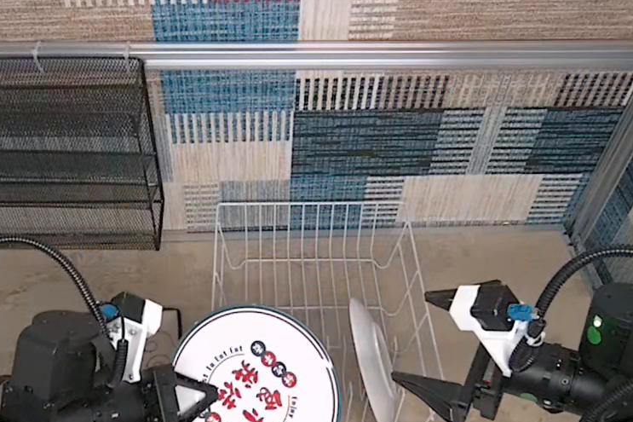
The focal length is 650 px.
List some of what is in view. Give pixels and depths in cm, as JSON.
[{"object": "black mesh shelf rack", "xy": [29, 153], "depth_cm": 111.7}]
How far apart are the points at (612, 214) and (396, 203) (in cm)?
38.0
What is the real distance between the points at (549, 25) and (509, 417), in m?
0.586
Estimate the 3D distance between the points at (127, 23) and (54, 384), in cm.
63.0
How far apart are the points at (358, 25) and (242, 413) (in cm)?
61.0
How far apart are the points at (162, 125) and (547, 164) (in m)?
0.687
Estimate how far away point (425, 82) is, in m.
1.033
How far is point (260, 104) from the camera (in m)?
1.059
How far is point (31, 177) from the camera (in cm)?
115.9
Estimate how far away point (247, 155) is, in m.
1.138
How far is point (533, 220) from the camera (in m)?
1.262
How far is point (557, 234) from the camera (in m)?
1.255
